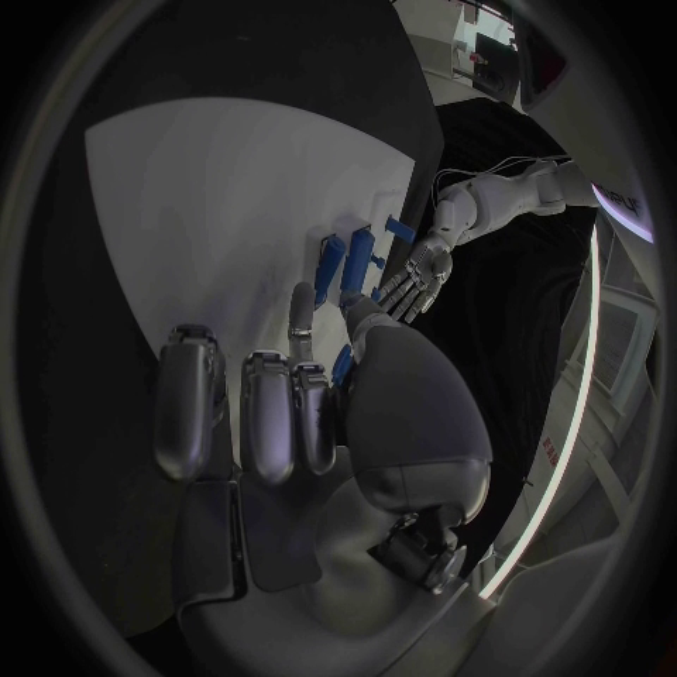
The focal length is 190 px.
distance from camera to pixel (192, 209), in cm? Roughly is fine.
6 centimeters or so.
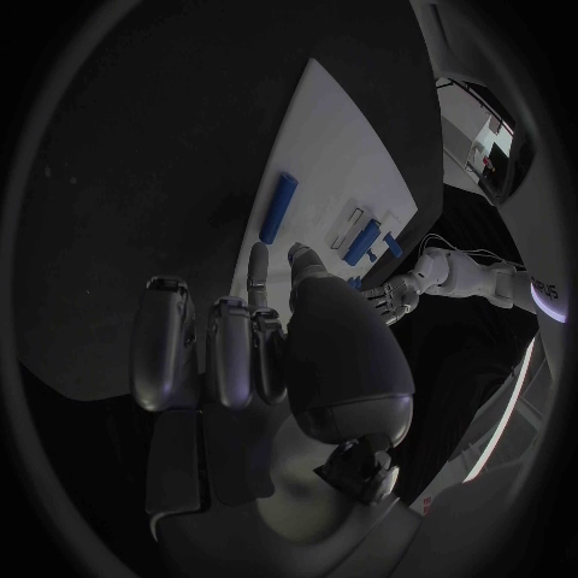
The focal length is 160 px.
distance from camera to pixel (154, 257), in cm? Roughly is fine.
11 centimeters or so.
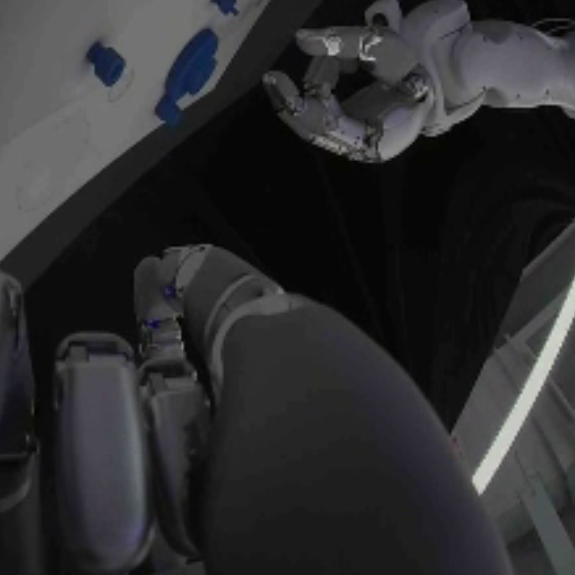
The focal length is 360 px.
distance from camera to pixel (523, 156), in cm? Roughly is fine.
110 centimeters or so.
